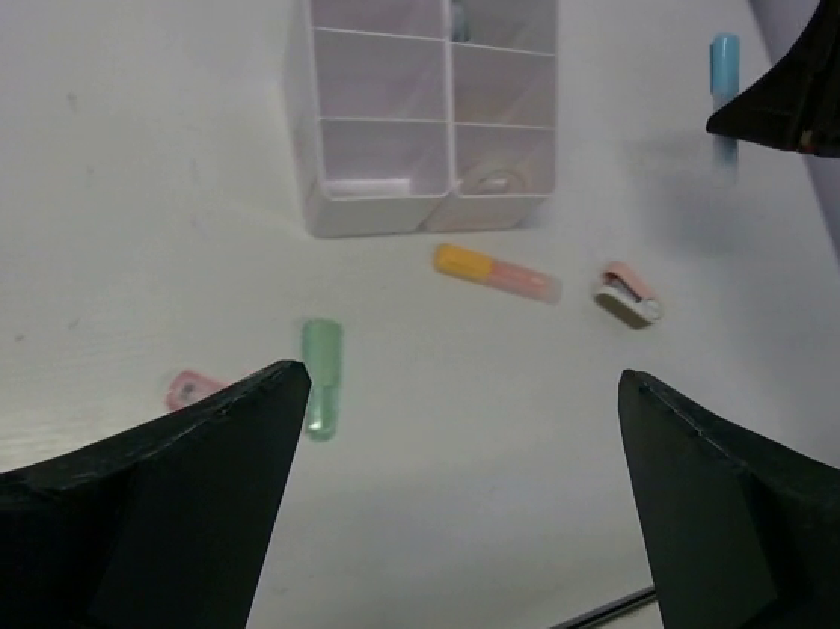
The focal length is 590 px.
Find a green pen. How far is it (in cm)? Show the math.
Location: (320, 332)
Endpoints: (322, 320), (322, 441)
Span in pixels = 441 - 320 = 121 px
Actual span ≈ 8.4 cm
Distance from the camera = focal length · actual span / span in pixels = 590 · 8.4 / 121 = 41.0 cm
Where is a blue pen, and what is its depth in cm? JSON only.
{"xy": [726, 49], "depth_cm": 43.4}
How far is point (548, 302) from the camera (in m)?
0.526
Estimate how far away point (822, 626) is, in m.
0.063
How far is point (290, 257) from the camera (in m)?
0.437
